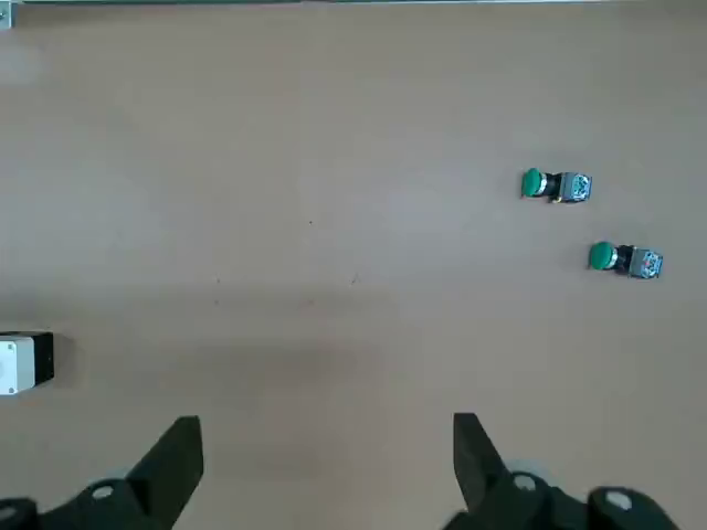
How far does pixel 625,463 sit from the point at 23,362 in centimetres?

83

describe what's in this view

Two green-capped push-button switches lie at the right of a plain beige surface, with a white and black box at the left edge and dark gripper fingers at the bottom.

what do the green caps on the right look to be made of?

Looks like plastic

Tell me how far into the scene pixel 358,478 sits, measured from the camera. (in centimetres)

61

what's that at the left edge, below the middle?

It's a white and black box-shaped object, partly cut off by the frame.

